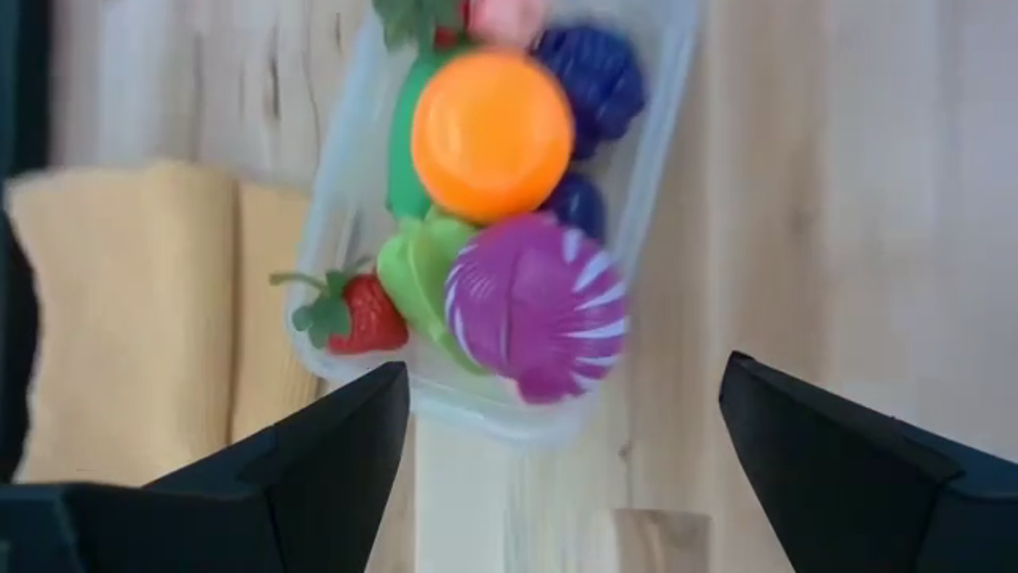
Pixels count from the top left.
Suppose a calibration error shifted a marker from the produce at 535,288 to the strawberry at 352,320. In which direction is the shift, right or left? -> left
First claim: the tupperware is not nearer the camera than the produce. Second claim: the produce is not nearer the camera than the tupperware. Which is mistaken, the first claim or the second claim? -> the second claim
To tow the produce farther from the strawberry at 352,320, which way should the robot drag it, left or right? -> right
